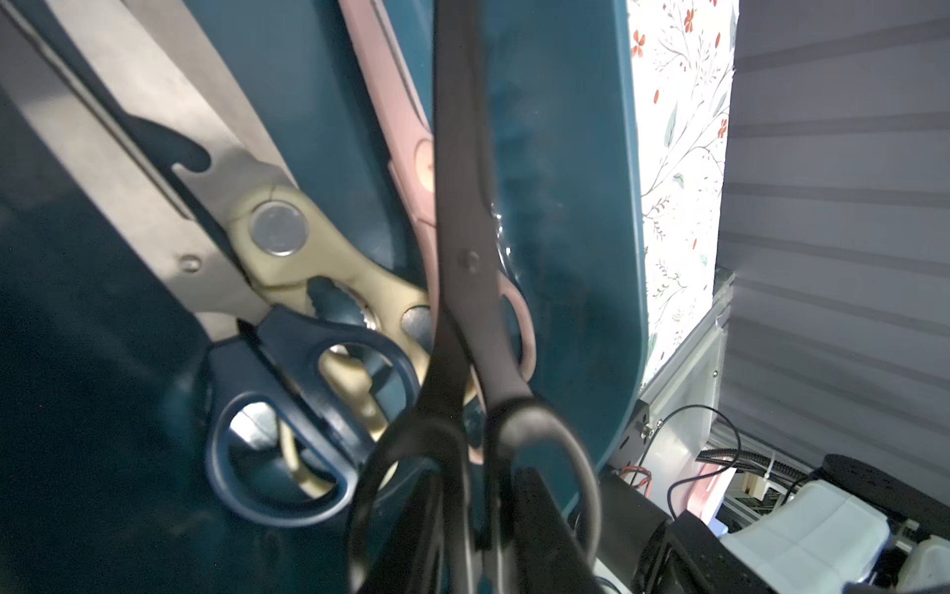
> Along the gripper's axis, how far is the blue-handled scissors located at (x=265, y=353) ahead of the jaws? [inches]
0.7in
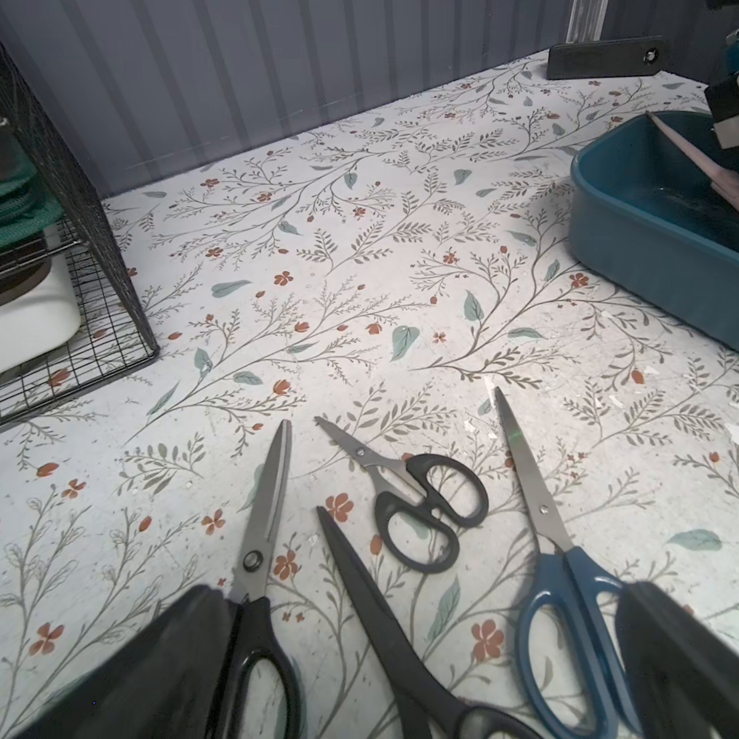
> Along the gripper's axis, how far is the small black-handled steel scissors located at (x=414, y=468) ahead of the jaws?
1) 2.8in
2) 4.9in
2
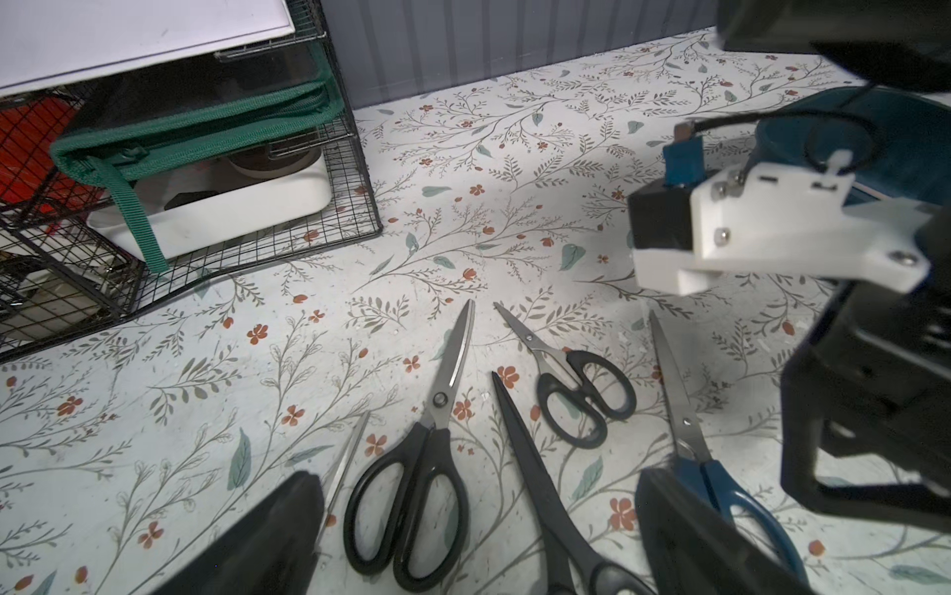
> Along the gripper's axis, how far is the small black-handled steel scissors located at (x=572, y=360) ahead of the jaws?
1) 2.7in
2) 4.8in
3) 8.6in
2
